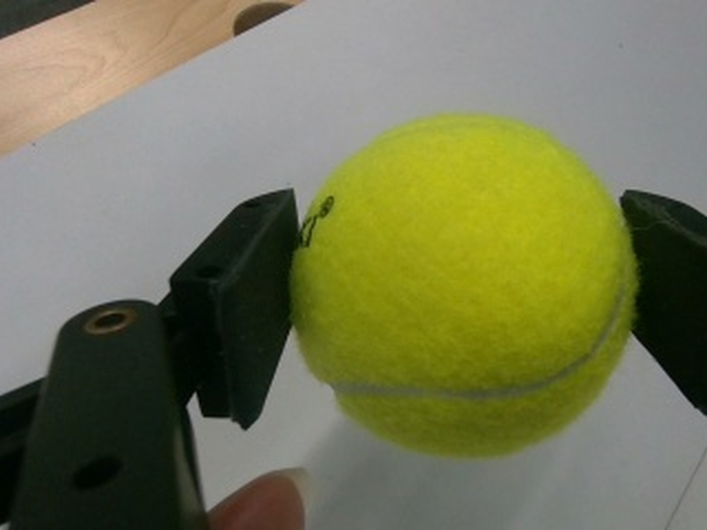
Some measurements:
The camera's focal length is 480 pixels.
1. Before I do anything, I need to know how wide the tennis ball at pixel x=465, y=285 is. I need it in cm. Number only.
7.0
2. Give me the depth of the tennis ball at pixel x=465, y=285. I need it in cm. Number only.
8.1
